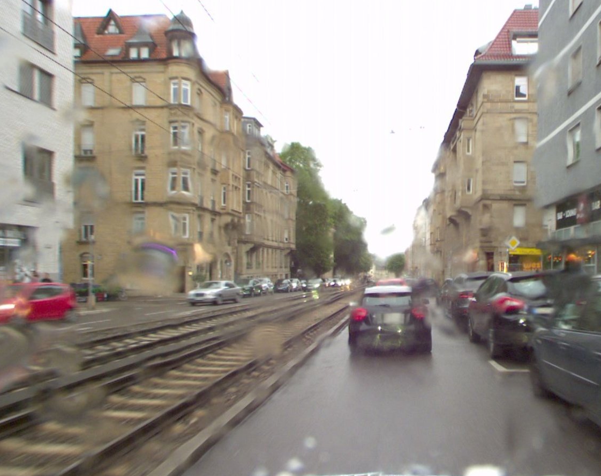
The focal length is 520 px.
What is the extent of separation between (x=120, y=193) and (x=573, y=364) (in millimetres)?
42004

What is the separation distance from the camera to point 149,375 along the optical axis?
28.6 ft

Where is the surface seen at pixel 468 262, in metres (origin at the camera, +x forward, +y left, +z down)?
(45.79, -15.44, 2.22)

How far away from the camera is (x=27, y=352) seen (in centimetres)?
1134

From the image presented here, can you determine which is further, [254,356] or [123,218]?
[123,218]

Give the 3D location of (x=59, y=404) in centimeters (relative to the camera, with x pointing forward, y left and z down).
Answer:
(666, 292, 204)

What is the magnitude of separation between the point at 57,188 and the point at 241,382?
2181cm

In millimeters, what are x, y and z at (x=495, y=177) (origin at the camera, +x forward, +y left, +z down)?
(38111, -14818, -4429)

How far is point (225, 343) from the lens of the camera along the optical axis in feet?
42.2

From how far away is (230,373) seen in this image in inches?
364

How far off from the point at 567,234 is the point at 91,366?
17.6 meters

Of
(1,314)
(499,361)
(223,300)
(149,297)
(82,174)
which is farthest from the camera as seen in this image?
(82,174)

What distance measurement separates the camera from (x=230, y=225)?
5182cm

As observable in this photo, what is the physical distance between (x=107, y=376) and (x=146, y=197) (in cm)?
3581

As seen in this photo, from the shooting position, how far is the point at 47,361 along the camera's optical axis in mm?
10711

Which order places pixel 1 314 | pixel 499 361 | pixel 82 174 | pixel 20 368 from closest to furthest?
pixel 499 361 < pixel 20 368 < pixel 1 314 < pixel 82 174

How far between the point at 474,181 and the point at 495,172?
4088mm

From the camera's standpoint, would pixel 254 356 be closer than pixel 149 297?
Yes

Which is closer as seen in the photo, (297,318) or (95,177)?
(297,318)

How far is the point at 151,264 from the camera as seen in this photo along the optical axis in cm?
4268

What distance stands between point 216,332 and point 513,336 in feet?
27.9

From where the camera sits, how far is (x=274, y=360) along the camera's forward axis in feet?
33.8

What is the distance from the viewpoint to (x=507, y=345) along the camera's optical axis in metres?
9.35
